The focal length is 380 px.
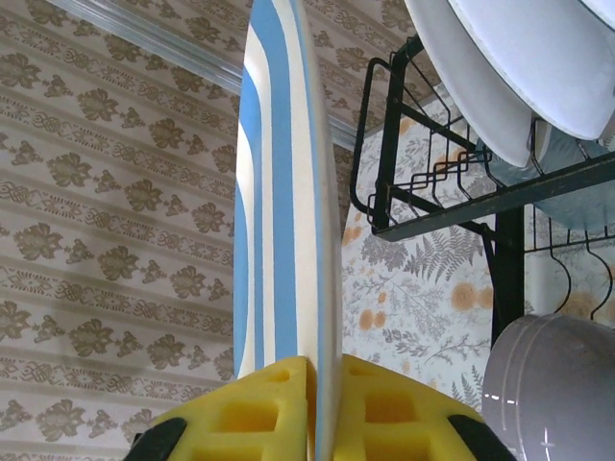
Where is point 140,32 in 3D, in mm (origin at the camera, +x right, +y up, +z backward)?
(-344, 402, -753)

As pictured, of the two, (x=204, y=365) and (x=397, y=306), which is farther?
(x=204, y=365)

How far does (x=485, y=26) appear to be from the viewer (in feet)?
0.44

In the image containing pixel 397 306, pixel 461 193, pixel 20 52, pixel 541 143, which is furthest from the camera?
pixel 20 52

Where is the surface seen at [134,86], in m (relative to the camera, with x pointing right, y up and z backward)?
(-0.360, 0.293, -0.761)

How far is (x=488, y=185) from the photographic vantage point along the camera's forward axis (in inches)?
21.33

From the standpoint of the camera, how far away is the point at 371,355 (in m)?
0.65

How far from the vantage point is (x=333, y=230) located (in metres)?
0.08

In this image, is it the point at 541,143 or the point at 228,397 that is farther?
the point at 541,143

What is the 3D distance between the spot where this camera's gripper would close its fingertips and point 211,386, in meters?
0.76

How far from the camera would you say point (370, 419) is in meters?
0.07

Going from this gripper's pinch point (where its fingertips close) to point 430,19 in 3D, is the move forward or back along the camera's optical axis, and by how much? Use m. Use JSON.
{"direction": "forward", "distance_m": 0.055}

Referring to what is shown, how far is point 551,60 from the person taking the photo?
0.14m

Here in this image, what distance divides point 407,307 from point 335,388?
564mm

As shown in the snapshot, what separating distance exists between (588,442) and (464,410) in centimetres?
24.1

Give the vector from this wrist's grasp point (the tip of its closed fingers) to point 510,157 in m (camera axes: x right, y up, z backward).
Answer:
(0.101, 0.073, -0.096)

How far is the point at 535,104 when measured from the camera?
0.15 m

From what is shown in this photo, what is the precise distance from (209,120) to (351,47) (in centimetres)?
34.0

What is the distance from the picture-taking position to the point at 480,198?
0.22 m

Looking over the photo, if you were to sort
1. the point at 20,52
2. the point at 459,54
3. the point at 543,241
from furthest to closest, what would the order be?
the point at 20,52
the point at 543,241
the point at 459,54

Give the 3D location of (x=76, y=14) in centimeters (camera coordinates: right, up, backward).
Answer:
(-45.7, 42.1, -72.5)

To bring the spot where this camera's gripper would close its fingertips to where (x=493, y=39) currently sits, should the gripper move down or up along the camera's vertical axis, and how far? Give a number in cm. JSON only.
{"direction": "up", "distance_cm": 10.6}

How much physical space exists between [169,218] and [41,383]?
0.36 meters

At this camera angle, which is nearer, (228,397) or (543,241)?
(228,397)

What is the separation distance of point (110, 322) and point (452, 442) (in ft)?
2.50

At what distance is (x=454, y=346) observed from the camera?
19.89 inches

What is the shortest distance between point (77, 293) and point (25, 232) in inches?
5.35
